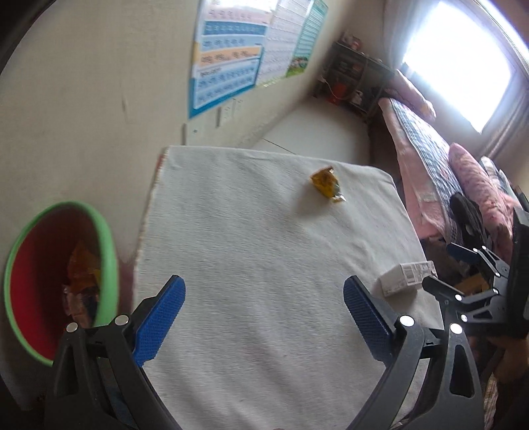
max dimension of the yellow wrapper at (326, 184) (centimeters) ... 6.4
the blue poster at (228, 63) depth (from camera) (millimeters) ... 477
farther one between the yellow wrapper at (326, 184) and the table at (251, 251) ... yellow wrapper
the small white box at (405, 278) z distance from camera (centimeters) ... 23.9
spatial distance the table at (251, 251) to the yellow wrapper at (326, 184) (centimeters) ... 18.4
